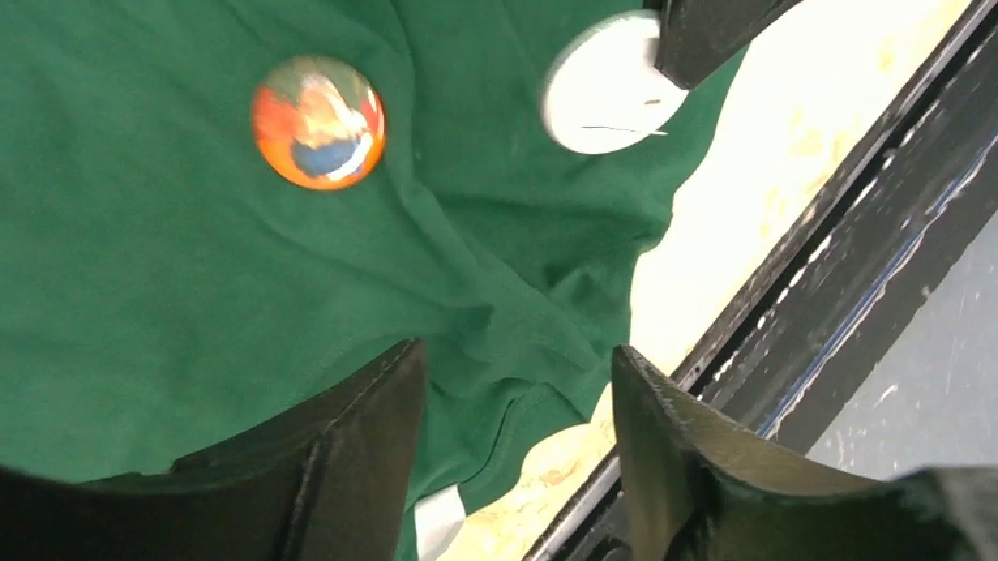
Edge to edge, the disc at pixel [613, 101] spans 3.0 cm.
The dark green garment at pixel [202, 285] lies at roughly 19.6 cm from the camera.
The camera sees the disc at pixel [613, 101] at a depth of 13.9 cm.
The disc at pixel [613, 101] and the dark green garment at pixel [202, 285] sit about 15.6 cm from each other.
